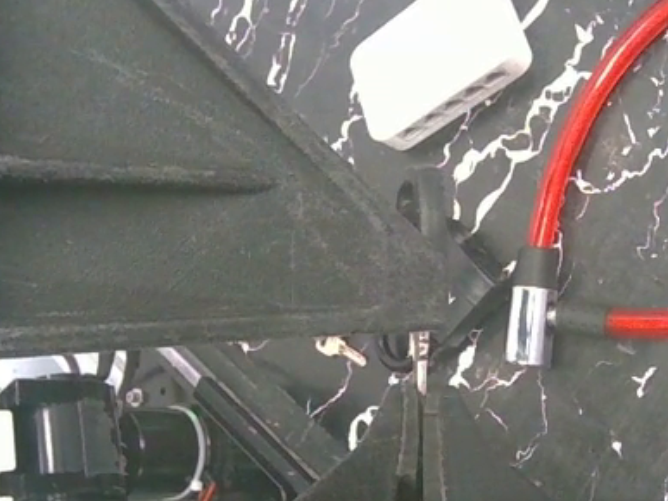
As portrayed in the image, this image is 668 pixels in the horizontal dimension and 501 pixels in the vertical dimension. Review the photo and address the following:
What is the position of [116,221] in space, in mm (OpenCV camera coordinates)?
(-30, -4, 110)

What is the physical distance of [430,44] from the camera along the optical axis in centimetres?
43.8

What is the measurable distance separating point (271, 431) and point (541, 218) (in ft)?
0.773

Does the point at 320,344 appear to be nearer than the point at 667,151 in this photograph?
No

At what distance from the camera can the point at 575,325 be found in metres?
0.354

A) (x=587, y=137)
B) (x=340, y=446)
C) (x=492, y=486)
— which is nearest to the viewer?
(x=492, y=486)

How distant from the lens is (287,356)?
50.1 centimetres

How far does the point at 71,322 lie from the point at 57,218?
1.4 cm

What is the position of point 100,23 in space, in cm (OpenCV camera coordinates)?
(-3.1, -3.1, 11.0)

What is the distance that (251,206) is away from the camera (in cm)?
11.5

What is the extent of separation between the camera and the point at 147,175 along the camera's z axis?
109mm

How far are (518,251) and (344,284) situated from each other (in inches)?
11.68

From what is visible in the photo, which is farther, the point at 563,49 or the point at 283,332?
the point at 563,49

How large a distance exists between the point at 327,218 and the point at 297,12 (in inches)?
18.43

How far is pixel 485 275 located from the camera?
392 mm

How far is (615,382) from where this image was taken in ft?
1.142

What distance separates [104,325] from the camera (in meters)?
0.107

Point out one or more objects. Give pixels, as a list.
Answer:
- key (420, 370)
